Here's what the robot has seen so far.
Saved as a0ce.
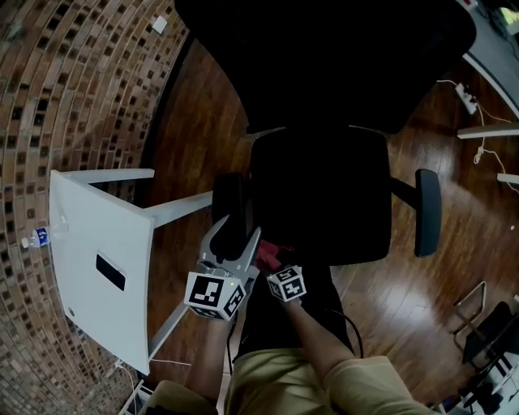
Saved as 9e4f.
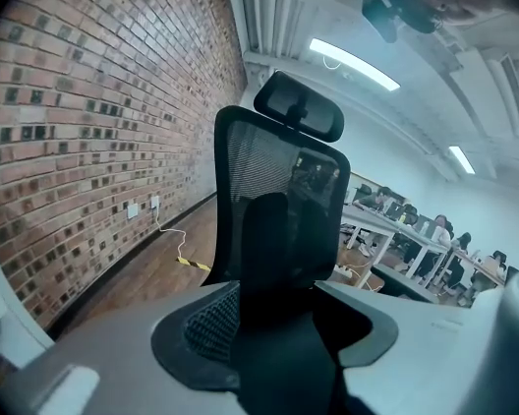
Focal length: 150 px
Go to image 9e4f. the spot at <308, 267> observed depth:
0.46 m.
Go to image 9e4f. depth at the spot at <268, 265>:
0.41 m.
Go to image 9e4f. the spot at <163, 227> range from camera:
1.33 m.
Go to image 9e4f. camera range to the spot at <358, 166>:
2.64 m.
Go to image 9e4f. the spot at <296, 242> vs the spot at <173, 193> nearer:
The spot at <296, 242>.
